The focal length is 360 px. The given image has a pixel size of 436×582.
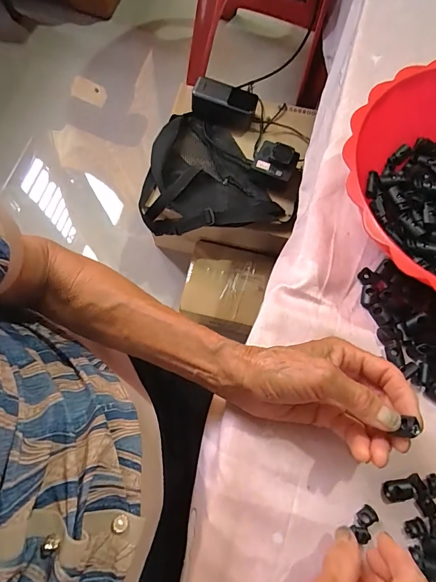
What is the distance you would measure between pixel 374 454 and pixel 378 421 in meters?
0.023

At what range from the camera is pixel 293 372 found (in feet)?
0.840

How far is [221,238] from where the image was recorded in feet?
2.524

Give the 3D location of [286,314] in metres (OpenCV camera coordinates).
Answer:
(0.065, 0.022, 0.340)

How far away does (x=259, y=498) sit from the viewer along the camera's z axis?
288 millimetres

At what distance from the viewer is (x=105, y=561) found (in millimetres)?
262

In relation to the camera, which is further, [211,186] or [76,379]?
[211,186]

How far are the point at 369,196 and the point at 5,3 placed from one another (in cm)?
128.0

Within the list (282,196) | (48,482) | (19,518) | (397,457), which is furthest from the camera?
(282,196)

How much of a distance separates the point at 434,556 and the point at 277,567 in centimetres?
12.1

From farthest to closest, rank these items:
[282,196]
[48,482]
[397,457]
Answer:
[282,196], [397,457], [48,482]

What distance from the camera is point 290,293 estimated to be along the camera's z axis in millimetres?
350

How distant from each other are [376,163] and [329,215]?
0.232ft

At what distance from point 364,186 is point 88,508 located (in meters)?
0.373

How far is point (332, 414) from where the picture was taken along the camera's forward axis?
28.9cm

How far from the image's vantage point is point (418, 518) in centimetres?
28.9

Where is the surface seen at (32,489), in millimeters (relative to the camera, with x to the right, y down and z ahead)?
(-116, 123, 225)

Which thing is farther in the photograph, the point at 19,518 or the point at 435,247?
the point at 435,247

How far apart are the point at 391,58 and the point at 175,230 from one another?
0.444m

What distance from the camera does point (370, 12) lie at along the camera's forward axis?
492 mm

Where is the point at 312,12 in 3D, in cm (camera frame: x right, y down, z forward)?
(19.4, -57.4, 74.4)

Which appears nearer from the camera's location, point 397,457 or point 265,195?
point 397,457

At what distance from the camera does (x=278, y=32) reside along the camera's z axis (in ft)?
4.034
